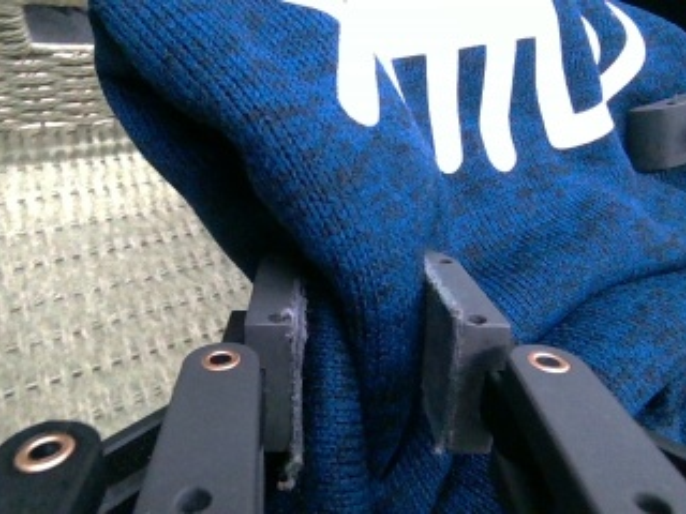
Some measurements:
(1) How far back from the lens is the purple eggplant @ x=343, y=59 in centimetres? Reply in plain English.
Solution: I can't see the purple eggplant here.
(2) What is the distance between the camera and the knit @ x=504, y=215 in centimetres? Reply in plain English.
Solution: Roughly 13.5 cm.
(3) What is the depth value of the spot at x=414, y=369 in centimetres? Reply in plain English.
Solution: 9.4 cm from the camera.
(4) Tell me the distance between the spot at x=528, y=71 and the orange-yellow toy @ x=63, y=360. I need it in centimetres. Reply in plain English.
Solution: This photo doesn't show any orange-yellow toy.
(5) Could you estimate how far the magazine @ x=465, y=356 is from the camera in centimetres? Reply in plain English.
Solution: I can't see the magazine here.
